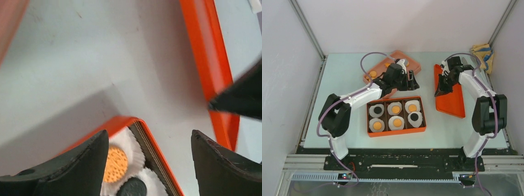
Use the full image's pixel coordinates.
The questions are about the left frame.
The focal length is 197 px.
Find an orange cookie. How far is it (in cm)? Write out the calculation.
Position in the image: (115, 163)
Edges: (113, 182), (119, 148)
Size in pixels = √((119 − 113)² + (182 − 148)²) = 35 px
Actual size ≈ 4.6 cm
Depth = focal length × actual size / size in pixels = 197 × 4.6 / 35 = 25.9 cm
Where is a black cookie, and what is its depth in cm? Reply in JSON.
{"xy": [131, 193], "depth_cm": 28.0}
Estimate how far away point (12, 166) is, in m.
0.22
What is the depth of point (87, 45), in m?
0.26
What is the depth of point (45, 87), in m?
0.23
